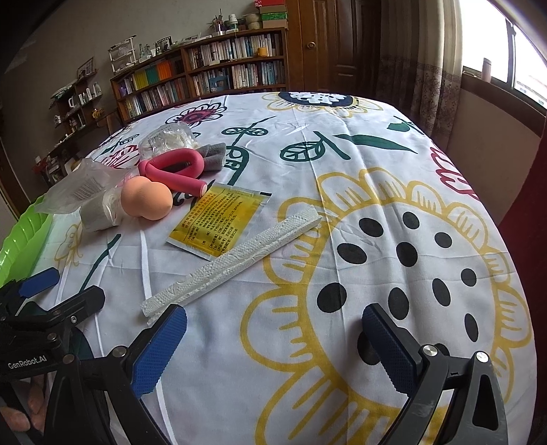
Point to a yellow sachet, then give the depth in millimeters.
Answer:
(219,221), 163 millimeters

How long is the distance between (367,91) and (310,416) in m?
2.166

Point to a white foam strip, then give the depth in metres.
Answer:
[236, 262], 0.132 metres

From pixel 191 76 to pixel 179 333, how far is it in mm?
1970

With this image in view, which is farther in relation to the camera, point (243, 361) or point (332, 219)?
point (332, 219)

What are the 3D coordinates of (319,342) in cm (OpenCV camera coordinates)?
(2.5, 6.3, 10.0)

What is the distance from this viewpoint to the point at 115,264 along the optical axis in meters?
0.146

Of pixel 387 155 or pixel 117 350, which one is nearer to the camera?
pixel 117 350

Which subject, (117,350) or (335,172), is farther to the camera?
(335,172)

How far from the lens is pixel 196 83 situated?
148.2 centimetres

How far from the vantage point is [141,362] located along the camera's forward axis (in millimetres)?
56

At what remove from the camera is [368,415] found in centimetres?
6.6

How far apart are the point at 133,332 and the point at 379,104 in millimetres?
548

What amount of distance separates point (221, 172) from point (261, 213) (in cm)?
8.0

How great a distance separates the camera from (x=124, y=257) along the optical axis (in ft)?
0.493

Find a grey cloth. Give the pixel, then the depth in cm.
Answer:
(215, 154), 21.5 cm

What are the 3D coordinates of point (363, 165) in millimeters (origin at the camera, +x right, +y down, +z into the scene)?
(94, -62, 206)

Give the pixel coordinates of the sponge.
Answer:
(147, 200)

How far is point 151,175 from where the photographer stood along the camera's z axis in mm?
180

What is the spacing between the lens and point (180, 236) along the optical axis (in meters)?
0.157

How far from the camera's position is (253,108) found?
364 millimetres
